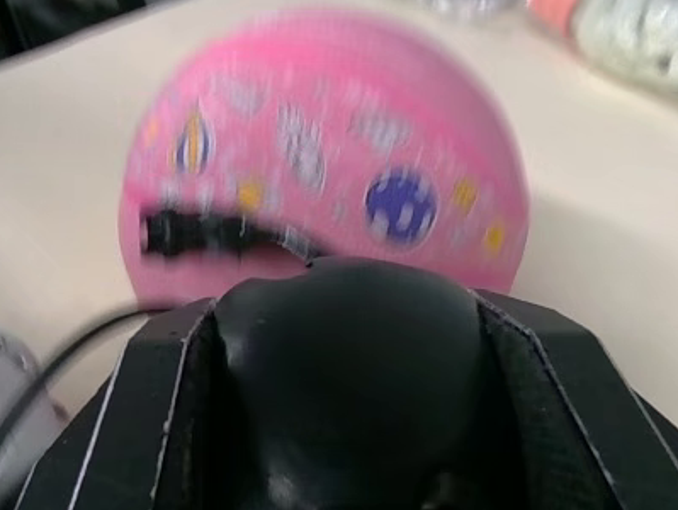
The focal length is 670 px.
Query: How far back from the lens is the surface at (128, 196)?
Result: Roughly 262 millimeters from the viewpoint.
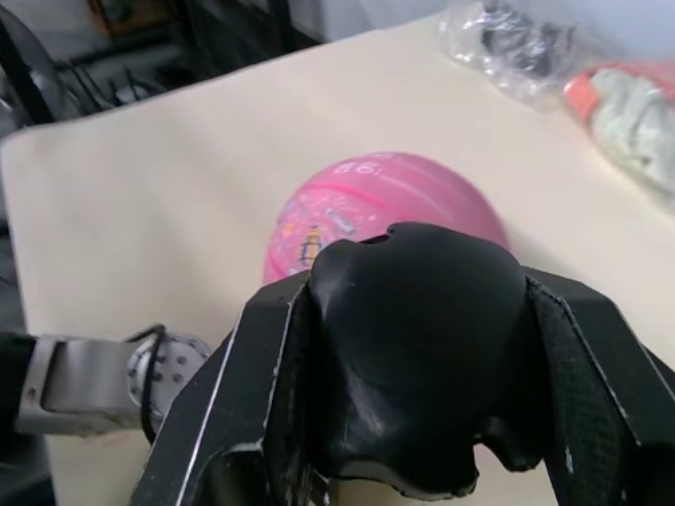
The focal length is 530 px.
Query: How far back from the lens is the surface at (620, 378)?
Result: Roughly 60 millimeters from the viewpoint.
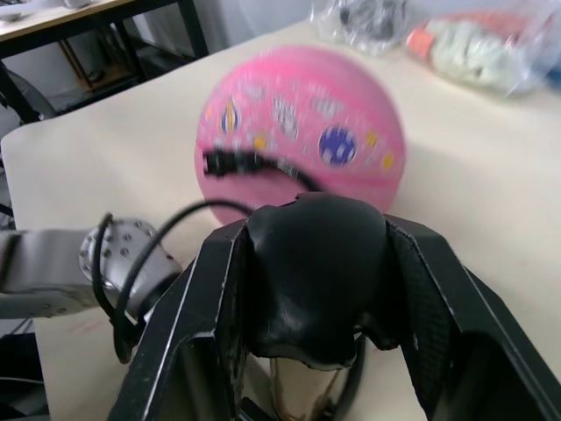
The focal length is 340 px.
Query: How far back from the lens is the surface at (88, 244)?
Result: Roughly 249 millimeters from the viewpoint.
